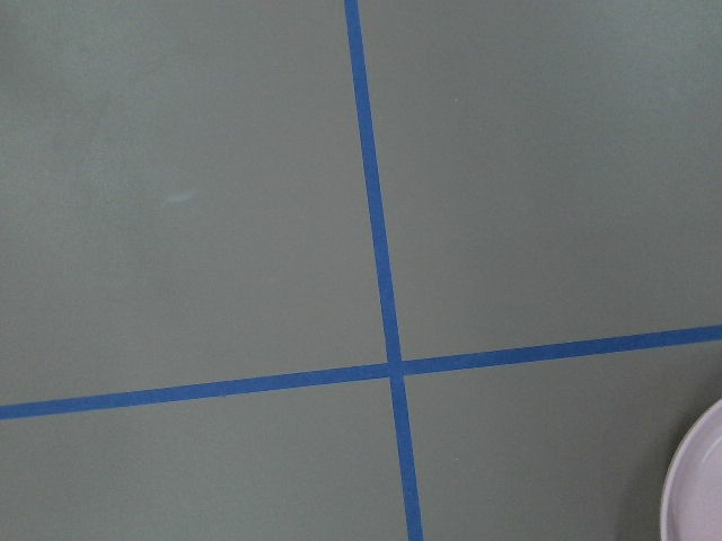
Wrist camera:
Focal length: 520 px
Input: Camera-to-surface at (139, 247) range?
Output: Approximately 38.5cm
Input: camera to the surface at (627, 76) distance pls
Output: Approximately 37.1cm
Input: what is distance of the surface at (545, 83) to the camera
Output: Approximately 37.5cm
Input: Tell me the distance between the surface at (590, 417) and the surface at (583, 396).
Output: Approximately 1.5cm
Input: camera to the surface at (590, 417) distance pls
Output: Approximately 35.3cm
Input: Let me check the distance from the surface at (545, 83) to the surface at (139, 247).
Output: Approximately 31.8cm
